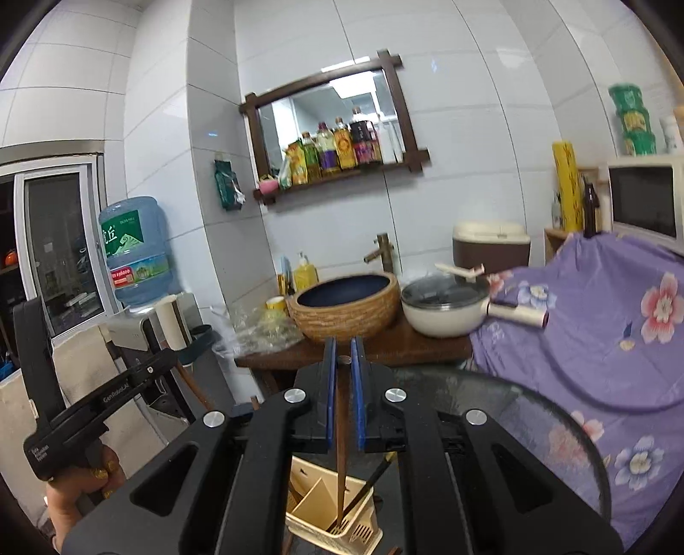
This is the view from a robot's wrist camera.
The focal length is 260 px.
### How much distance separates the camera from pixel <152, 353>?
Approximately 680 mm.

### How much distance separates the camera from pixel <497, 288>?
Approximately 702 mm.

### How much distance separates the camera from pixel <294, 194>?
Approximately 1138 mm.

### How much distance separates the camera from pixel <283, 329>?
Approximately 901 mm.

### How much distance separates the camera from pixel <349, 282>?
Approximately 1074 mm.

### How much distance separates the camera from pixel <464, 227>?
Approximately 839 mm.

